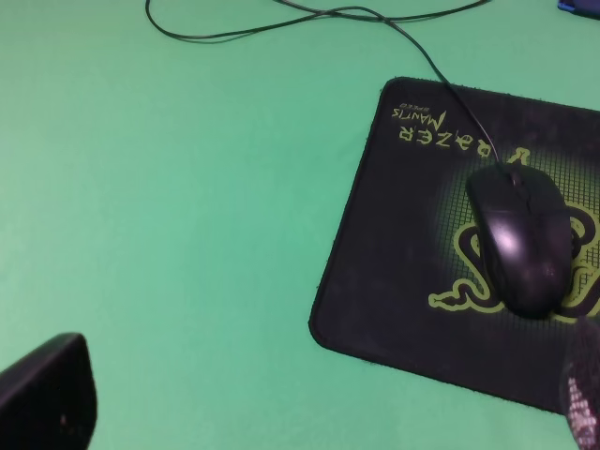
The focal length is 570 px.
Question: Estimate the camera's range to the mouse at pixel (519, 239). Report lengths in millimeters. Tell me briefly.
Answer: From the lens, the mouse at pixel (519, 239) is about 359 millimeters away.

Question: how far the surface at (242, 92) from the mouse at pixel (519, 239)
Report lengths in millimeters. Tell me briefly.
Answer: The distance separating the surface at (242, 92) and the mouse at pixel (519, 239) is roughly 258 millimeters.

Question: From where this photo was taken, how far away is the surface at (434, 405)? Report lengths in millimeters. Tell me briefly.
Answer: From the lens, the surface at (434, 405) is about 343 millimeters away.

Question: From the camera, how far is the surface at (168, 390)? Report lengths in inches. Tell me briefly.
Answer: The estimated depth of the surface at (168, 390) from the camera is 13.9 inches.

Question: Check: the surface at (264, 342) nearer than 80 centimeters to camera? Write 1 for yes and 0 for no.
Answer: 1

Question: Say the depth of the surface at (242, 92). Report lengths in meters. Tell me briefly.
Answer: From where the picture was taken, the surface at (242, 92) is about 0.485 meters away.

